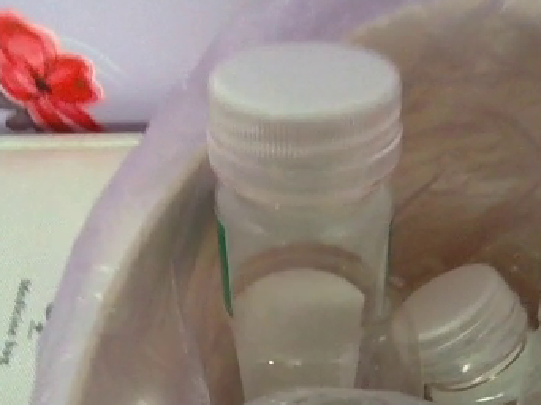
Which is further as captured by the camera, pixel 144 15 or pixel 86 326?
pixel 144 15

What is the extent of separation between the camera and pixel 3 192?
0.395 meters

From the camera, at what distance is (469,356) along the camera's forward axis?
164 mm

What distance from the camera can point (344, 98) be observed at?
0.387 feet

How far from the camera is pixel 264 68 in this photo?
0.416 ft

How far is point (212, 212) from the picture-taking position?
0.150m

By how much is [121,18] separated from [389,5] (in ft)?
0.767

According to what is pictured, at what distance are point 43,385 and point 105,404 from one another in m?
0.013

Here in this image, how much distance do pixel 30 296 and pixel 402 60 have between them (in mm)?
274

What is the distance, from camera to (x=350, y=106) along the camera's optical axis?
116mm

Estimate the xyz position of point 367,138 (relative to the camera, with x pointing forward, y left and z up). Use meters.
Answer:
(0.119, -0.019, 0.012)

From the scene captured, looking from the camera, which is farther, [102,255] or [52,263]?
[52,263]

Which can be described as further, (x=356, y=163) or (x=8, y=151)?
(x=8, y=151)

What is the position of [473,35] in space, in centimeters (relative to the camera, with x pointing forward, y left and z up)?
(18.0, -5.9, 4.8)

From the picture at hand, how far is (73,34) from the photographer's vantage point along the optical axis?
36.9cm

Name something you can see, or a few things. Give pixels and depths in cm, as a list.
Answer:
- white-capped bottle (302,189): 12.3 cm

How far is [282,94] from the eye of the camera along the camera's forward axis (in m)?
0.119
